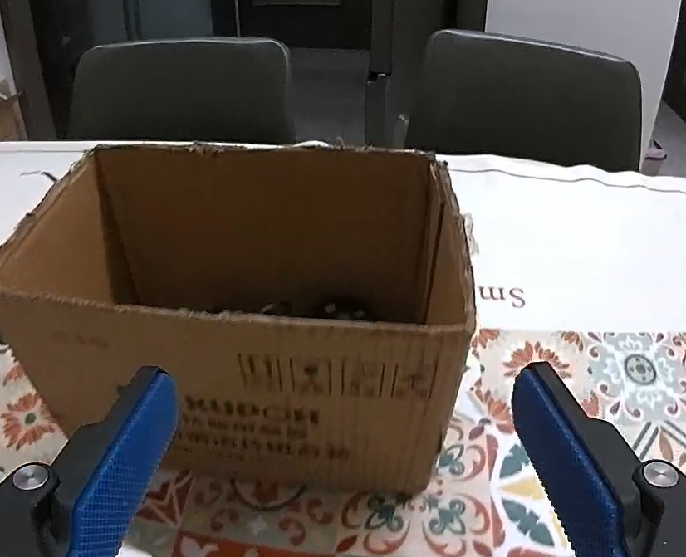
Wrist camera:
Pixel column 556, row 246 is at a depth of 47.3 cm.
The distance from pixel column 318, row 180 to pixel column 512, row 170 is 35.8 cm.
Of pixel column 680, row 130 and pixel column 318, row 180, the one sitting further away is pixel column 680, row 130.
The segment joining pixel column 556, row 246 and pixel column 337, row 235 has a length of 25.4 cm.
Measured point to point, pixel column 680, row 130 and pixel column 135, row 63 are 305.0 cm apart.
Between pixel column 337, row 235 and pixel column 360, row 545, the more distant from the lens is pixel column 337, row 235.
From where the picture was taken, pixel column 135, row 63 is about 66.8 cm away.
